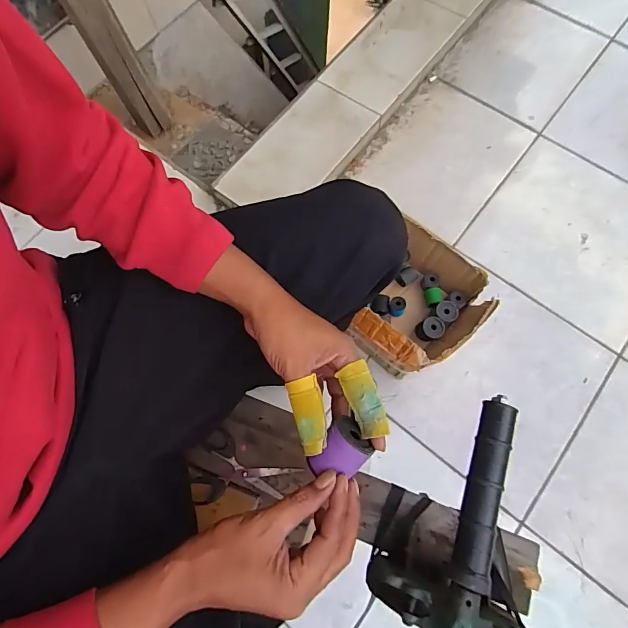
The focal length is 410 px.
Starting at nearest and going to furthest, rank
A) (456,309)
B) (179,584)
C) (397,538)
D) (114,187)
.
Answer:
(179,584)
(114,187)
(397,538)
(456,309)

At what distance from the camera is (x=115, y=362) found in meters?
0.400

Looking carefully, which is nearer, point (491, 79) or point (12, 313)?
point (12, 313)

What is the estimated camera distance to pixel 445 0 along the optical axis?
1142 mm

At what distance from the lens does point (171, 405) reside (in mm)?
407

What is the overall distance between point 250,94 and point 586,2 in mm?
1352

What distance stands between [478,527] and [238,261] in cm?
31.7

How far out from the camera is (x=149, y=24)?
130.6cm

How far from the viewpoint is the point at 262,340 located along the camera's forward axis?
0.383 meters

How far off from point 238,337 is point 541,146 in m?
0.997

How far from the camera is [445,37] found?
106.4 centimetres

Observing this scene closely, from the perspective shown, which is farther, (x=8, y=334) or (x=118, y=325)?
(x=118, y=325)

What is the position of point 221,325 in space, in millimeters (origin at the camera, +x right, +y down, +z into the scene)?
(-98, 12, 432)

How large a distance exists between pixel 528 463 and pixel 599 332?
12.65 inches

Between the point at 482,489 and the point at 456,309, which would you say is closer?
the point at 482,489

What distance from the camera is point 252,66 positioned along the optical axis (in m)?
1.884

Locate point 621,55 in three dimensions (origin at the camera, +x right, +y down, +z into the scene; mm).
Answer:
(838, -706, 1133)

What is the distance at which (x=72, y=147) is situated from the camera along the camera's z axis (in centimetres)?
32.4

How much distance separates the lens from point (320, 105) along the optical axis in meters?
1.024

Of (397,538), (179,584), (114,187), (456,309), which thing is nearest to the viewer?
(179,584)

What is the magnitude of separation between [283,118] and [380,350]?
640 mm

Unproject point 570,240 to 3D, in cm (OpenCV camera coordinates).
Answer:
(58.9, -17.2, 96.9)

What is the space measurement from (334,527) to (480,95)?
1.172 metres
